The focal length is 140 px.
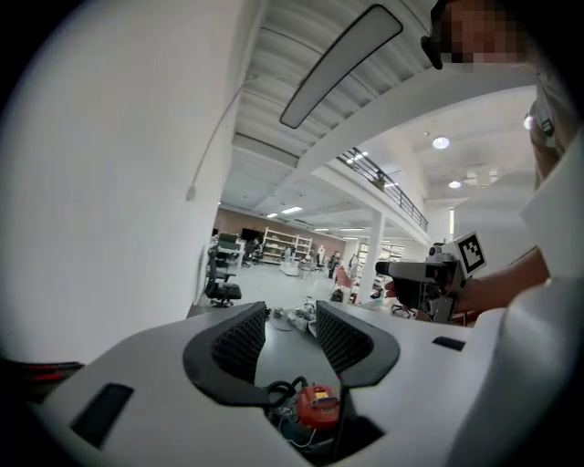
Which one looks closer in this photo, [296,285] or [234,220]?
[296,285]

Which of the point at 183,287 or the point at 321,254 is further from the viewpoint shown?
the point at 321,254

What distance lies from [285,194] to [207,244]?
2.765 meters

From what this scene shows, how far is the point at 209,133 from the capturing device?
782 millimetres

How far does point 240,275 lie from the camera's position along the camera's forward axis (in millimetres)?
4528

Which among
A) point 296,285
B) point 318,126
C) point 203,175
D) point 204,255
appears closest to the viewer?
point 203,175

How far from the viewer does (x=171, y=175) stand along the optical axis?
49.4cm

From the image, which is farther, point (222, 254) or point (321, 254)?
point (321, 254)

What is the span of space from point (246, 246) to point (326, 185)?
4.593 metres

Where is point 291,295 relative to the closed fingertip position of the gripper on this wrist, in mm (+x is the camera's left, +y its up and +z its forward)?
(47, -1682, 3669)

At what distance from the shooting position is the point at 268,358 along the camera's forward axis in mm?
1084

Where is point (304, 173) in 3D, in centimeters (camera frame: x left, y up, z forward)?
(-19.8, 107.4, 227.2)

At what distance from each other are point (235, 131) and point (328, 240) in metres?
6.007

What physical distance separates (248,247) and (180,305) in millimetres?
5098

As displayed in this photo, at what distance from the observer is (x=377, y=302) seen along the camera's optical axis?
336.5 cm

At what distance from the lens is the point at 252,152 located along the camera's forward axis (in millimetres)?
1989

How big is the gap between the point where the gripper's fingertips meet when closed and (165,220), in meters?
0.800

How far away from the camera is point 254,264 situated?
21.851 feet

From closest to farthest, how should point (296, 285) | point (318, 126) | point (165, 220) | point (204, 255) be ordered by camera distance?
point (165, 220) → point (318, 126) → point (204, 255) → point (296, 285)

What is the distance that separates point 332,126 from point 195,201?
1755 mm

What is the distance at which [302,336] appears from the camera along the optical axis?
61.96 inches

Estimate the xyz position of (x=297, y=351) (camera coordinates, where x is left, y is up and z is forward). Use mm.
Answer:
(-56, -1286, 1267)

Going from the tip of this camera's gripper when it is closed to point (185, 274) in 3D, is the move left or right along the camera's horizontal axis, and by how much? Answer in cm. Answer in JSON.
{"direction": "left", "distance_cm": 104.2}

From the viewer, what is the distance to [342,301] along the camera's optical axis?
3480 millimetres

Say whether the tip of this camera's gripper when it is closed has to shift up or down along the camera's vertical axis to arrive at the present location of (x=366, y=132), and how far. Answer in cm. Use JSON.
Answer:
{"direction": "up", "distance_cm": 111.3}

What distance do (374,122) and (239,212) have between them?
6546 mm

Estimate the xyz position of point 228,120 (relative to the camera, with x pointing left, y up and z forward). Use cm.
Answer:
(67.1, 120.1, 112.2)
